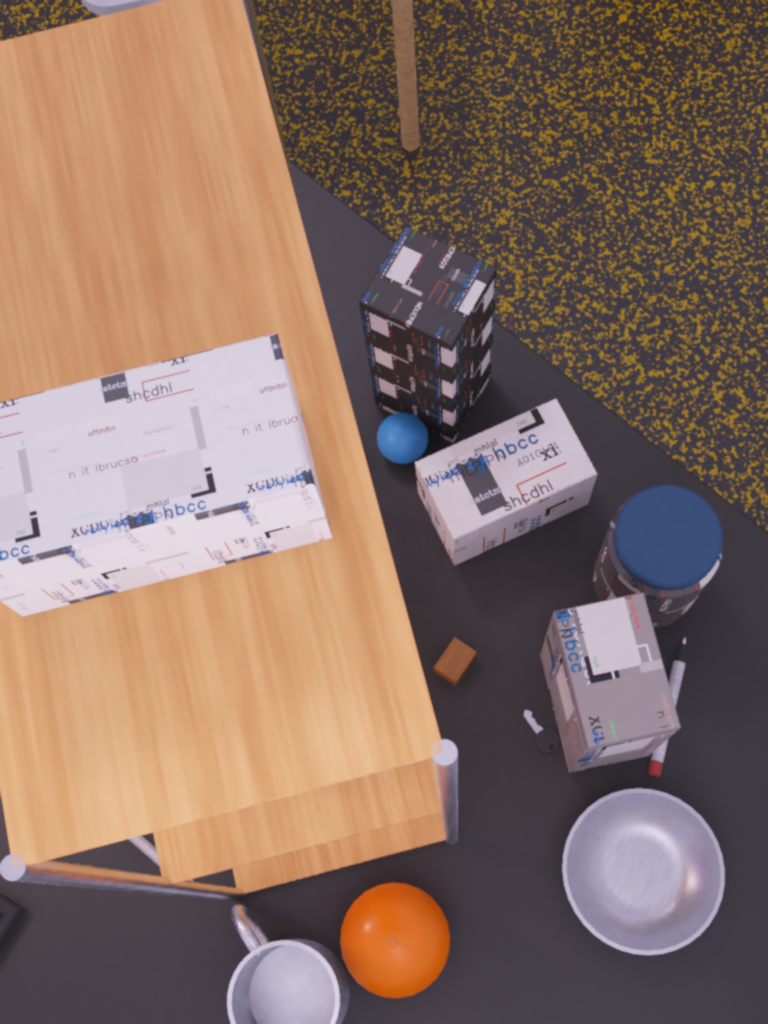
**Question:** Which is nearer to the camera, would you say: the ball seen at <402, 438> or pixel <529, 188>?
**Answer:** ball seen at <402, 438>

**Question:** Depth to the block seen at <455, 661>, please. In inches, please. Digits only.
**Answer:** 40.6

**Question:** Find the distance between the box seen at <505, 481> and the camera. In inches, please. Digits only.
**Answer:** 39.8

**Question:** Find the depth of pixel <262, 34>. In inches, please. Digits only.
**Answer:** 84.2

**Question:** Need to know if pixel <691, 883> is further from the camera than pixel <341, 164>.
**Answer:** nope

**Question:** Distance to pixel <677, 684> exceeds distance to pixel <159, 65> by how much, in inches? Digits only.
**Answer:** 16.7

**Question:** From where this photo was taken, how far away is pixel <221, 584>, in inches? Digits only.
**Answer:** 20.6

